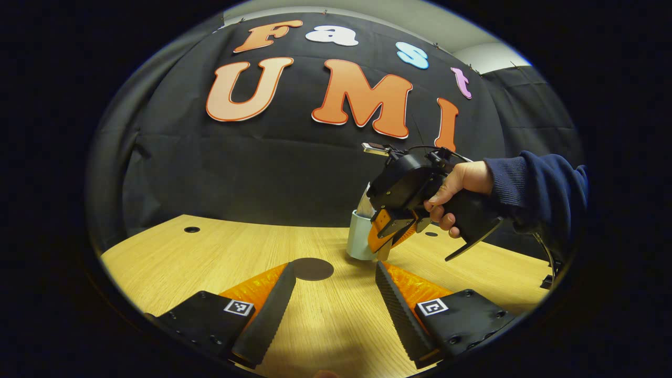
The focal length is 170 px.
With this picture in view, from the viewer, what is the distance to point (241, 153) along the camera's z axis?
47.5cm

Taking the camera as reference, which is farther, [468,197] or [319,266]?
[319,266]

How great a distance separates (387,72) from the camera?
1.659 ft

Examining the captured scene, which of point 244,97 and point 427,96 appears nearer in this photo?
point 244,97

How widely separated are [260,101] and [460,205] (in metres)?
0.612

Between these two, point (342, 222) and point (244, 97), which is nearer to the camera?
point (244, 97)

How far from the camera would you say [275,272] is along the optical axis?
12.4 cm

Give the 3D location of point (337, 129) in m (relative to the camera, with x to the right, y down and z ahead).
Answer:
(0.008, -0.241, 0.533)

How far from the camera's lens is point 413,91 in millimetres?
552

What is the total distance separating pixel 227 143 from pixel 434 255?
784 mm

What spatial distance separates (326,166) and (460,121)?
796 millimetres

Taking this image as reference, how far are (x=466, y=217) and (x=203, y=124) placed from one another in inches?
29.13

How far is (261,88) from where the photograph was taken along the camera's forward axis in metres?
0.428

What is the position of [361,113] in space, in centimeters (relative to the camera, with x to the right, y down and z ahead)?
(9.5, -32.2, 53.3)

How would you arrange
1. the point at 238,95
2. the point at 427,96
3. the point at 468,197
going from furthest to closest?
the point at 427,96
the point at 238,95
the point at 468,197

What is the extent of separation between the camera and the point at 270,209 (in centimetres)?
54.8

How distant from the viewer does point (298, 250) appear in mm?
415

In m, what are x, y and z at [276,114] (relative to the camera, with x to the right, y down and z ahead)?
(-0.193, -0.289, 0.470)

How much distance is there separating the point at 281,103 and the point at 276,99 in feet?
0.080

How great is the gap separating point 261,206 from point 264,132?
0.928 feet

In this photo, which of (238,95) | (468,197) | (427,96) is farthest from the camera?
(427,96)

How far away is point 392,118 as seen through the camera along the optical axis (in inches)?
22.26

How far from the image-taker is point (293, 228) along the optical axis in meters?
0.570
